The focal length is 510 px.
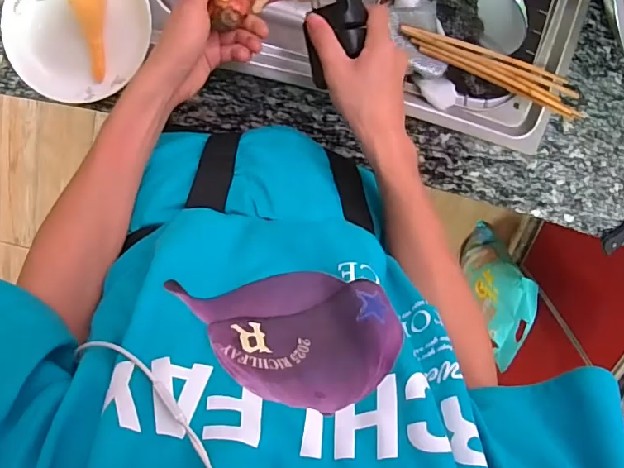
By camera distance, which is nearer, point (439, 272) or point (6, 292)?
point (6, 292)

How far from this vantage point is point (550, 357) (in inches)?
58.32

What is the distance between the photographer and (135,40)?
48.6cm

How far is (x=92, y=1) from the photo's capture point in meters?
0.444

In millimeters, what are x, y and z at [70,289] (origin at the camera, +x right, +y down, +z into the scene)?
(-184, 43, 357)

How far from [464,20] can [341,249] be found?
0.386 metres

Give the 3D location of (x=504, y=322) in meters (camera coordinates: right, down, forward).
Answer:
(0.535, 0.240, 1.309)

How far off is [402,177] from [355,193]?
7.4cm

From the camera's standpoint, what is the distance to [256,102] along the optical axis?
0.571 meters

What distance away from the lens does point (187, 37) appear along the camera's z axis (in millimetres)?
405

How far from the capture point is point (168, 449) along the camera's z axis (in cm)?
21.4

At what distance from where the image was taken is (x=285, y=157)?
47.9 centimetres

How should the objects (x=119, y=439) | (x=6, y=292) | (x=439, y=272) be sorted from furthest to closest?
(x=439, y=272)
(x=6, y=292)
(x=119, y=439)

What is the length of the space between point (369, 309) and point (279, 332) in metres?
0.054

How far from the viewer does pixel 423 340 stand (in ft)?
1.063

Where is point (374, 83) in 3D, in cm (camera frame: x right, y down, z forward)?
(5.7, -13.1, 42.9)

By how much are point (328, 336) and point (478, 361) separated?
171 millimetres

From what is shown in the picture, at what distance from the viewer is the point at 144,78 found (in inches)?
15.73

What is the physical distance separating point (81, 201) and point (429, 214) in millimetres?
288

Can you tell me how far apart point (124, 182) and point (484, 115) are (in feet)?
1.492

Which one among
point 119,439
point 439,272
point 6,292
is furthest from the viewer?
point 439,272
